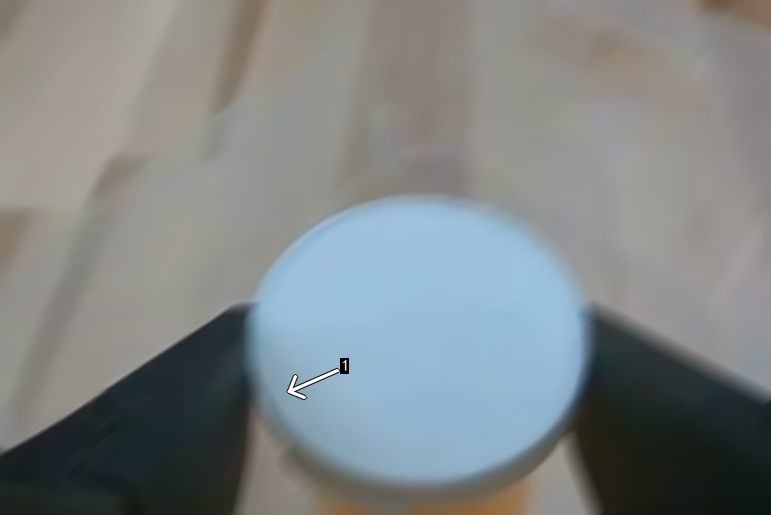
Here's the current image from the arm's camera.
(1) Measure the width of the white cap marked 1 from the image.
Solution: 4.1 centimetres
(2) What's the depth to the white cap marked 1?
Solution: 9.0 centimetres
